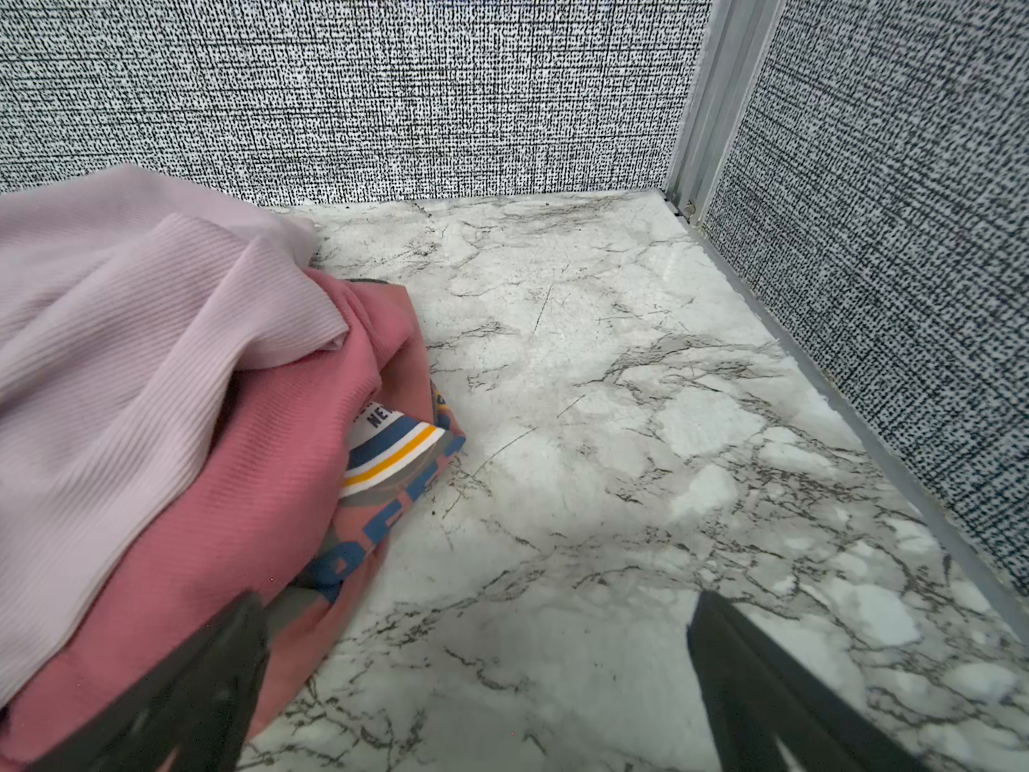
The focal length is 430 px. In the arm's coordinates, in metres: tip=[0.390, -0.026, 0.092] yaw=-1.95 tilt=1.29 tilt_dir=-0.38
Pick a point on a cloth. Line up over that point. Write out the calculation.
Cloth: pixel (360, 544)
Spot straight below the gripper: (478, 708)
Error right in the picture ≈ -0.041 m
Error up in the picture ≈ 0.038 m
Picture right, in the arm's axes = (cos(yaw), sin(yaw)) = (cos(-1.95), sin(-1.95)) = (-0.370, -0.929)
Picture up, in the arm's axes = (-sin(yaw), cos(yaw)) = (0.929, -0.370)
Move = error right × picture right + error up × picture up = -0.041 × (-0.370, -0.929) + 0.038 × (0.929, -0.370) = (0.050, 0.024) m
New position = tip + move = (0.390, -0.026) + (0.050, 0.024) = (0.440, -0.002) m
Length of the move = √(0.050² + 0.024²) = 0.055 m
Lined up already (within 0.02 m)? 0.055 ≥ 0.02, so no
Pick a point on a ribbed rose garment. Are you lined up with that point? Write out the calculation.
Ribbed rose garment: pixel (256, 481)
Spot straight below the gripper: (478, 708)
Error right in the picture ≈ -0.063 m
Error up in the picture ≈ 0.035 m
Picture right, in the arm's axes = (cos(yaw), sin(yaw)) = (cos(-1.95), sin(-1.95)) = (-0.370, -0.929)
Picture up, in the arm's axes = (-sin(yaw), cos(yaw)) = (0.929, -0.370)
Move = error right × picture right + error up × picture up = -0.063 × (-0.370, -0.929) + 0.035 × (0.929, -0.370) = (0.056, 0.046) m
New position = tip + move = (0.390, -0.026) + (0.056, 0.046) = (0.446, 0.020) m
Length of the move = √(0.056² + 0.046²) = 0.072 m
Lined up (within 0.02 m)? 0.072 ≥ 0.02, so no
